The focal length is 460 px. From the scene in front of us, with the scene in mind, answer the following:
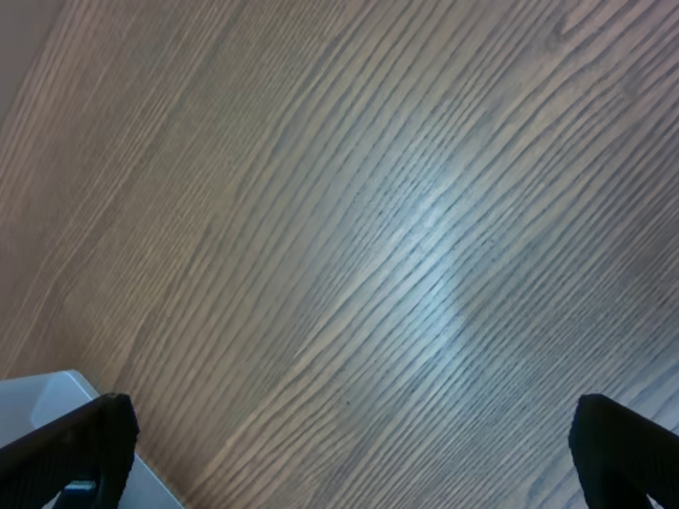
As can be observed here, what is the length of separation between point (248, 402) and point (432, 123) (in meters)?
0.241

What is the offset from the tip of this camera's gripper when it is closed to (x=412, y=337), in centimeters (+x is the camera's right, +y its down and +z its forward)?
(4.7, 2.0, 20.6)

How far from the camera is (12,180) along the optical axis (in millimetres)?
444

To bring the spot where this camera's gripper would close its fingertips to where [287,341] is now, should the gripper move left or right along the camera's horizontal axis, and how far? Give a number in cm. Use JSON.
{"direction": "left", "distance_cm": 3.9}

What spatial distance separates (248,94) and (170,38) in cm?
9.1

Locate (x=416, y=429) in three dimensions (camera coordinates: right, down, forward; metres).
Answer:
(0.051, 0.115, 0.301)

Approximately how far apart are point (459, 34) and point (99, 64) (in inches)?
12.10

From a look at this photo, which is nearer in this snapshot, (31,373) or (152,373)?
(152,373)

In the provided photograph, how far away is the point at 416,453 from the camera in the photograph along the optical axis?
11.87 inches

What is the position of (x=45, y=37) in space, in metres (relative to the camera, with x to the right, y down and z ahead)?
(-0.271, -0.201, 0.424)

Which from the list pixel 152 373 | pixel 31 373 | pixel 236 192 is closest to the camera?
pixel 236 192

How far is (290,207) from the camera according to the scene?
1.092 ft

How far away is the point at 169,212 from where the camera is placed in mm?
374

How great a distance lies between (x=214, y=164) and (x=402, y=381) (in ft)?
0.700

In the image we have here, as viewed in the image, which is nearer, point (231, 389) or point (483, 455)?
point (483, 455)

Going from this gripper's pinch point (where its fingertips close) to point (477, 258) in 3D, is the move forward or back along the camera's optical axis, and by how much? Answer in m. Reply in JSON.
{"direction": "forward", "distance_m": 0.190}

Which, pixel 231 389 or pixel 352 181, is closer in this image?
pixel 352 181

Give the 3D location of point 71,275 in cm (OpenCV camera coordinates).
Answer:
(-24.2, 1.9, 41.7)

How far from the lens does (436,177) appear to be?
0.962ft

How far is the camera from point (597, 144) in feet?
0.849

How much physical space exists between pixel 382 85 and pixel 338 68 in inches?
1.38

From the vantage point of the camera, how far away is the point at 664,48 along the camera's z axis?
24.6 centimetres

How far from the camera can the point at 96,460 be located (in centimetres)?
8.4

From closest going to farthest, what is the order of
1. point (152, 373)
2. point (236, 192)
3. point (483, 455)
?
point (483, 455), point (236, 192), point (152, 373)

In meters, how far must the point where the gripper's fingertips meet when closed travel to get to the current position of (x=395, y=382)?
0.220

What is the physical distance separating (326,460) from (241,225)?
0.182 metres

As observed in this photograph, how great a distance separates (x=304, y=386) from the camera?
1.086 ft
